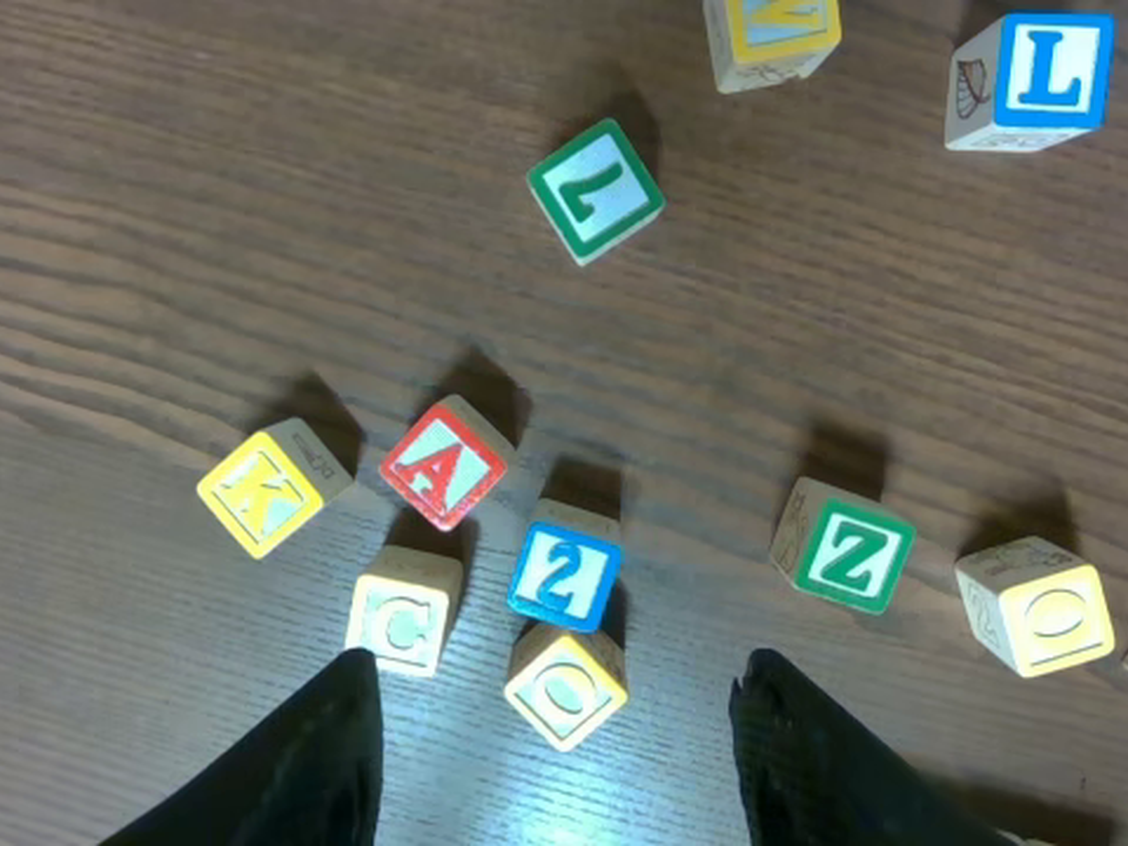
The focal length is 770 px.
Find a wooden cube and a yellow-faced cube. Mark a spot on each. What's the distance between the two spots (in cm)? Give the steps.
Wooden cube: at (280, 478), depth ≈ 23.3 cm
Yellow-faced cube: at (407, 591), depth ≈ 23.6 cm
Difference in the image plane ≈ 5.2 cm
Depth difference = 23.6 - 23.3 = 0.3 cm
Straight-line distance = √(difference in the image plane² + depth difference²) = √(5.2² + 0.3²) = 5.2 cm
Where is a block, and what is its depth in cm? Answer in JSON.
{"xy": [1028, 92], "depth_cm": 20.9}
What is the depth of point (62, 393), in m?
0.263
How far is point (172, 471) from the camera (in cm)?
26.6
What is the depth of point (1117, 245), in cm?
24.2
